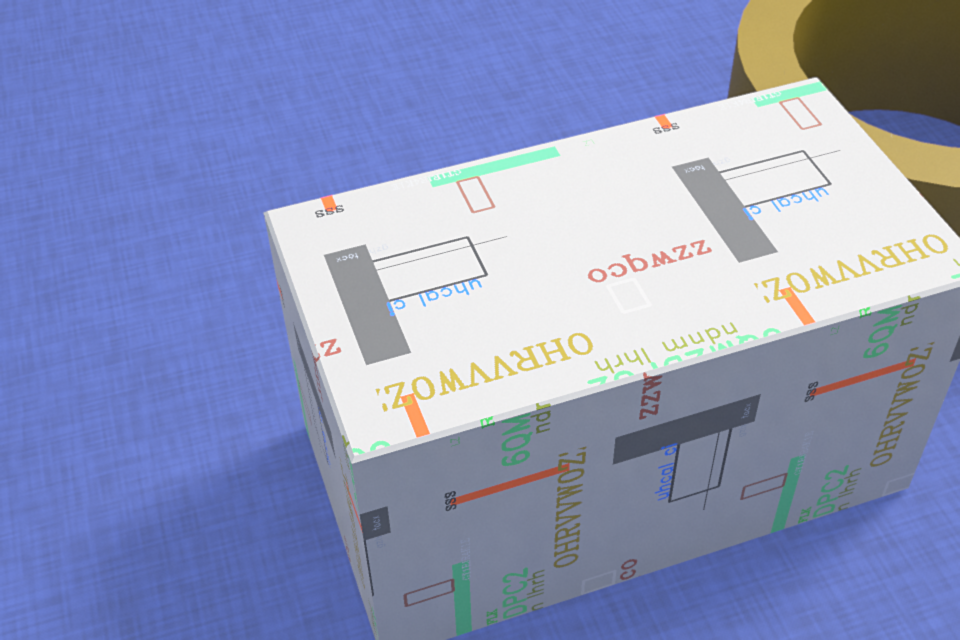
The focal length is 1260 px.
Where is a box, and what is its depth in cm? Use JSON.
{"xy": [613, 352], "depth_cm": 22.4}
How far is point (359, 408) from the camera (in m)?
0.216
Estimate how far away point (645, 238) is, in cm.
24.3
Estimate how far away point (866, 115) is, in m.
0.378
